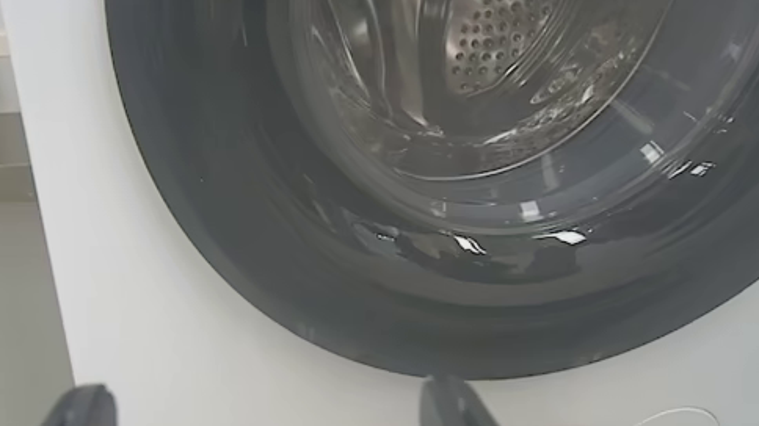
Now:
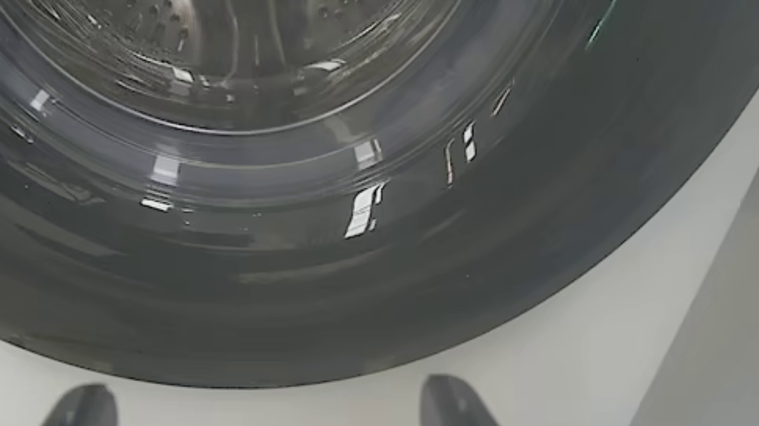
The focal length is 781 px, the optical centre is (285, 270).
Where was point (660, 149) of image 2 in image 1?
out of view
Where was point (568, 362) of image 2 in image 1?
[747, 332]
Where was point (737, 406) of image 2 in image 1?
out of view
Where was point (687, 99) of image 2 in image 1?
out of view
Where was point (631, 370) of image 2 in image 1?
out of view
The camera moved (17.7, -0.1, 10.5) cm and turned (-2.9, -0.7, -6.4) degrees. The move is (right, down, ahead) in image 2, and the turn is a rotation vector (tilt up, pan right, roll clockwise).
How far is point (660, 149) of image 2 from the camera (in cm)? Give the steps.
Match in image 1: out of view, so can't triangulate
Estimated depth ≈ 35.2 cm
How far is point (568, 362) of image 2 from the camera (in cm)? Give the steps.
Match in image 1: (747, 332)
Lens distortion: small
With the camera's turn undone = (747, 332) rotated by (2.9, 0.7, 6.4) degrees = (750, 344)
Disparity in x = 750 - 568 = 182 px
Pixels from centre = 750 - 285 = 465 px
Depth = (focal length × move right - pixels from centre × move ahead) / disparity = (781 × 17.7 - 465 × 10.5) / 182 = (13823.7 - 4882.5) / 182 = 8941.2 / 182 = 49.1 cm
